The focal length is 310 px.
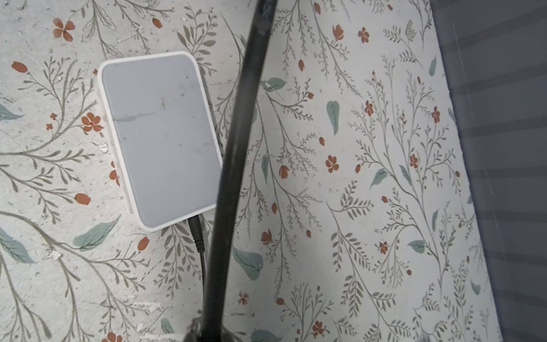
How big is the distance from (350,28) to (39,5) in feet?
0.95

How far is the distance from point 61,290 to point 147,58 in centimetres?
14.6

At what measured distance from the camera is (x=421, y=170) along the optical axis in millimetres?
414

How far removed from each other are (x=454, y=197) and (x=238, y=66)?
338 millimetres

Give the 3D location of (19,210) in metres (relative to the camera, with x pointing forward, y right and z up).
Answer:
(0.158, -0.148, -0.022)

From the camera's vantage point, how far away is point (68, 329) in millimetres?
170

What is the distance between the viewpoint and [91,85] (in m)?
0.19

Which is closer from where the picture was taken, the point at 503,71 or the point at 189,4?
the point at 189,4

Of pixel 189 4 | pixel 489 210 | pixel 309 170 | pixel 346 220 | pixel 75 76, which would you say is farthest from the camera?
pixel 489 210

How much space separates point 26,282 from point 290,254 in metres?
0.20

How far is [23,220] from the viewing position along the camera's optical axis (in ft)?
0.52

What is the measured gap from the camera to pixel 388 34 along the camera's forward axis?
39.2cm

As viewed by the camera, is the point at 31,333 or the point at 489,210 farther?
the point at 489,210

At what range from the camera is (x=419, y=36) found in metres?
0.43

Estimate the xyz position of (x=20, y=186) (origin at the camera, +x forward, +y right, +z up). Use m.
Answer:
(0.159, -0.148, -0.008)

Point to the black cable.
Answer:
(247,94)

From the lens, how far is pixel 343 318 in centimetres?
31.8

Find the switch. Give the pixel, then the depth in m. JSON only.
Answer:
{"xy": [161, 136], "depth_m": 0.193}

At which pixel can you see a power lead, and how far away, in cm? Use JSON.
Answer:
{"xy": [198, 240], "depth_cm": 21.5}

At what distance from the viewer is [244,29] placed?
26.8 centimetres
